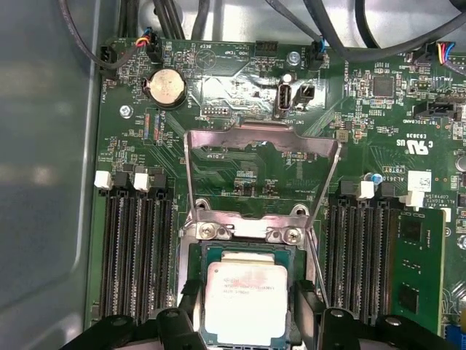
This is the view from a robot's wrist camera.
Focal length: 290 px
### Would the green motherboard at (362, 105) be cut away before the middle if you cropped the photo bit by bit from its left side?
No

### Is the chip at (382, 84) closer to the right or left edge of the photo?
Right

